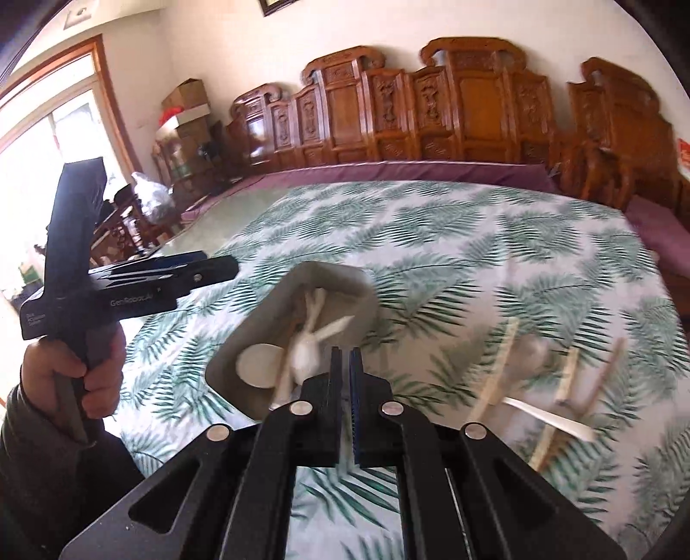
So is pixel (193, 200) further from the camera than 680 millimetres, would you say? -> yes
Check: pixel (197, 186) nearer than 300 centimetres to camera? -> yes
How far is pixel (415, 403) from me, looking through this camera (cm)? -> 23 centimetres
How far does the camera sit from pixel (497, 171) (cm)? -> 87 centimetres
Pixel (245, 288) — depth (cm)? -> 44 centimetres
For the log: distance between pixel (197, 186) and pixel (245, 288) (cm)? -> 162 centimetres
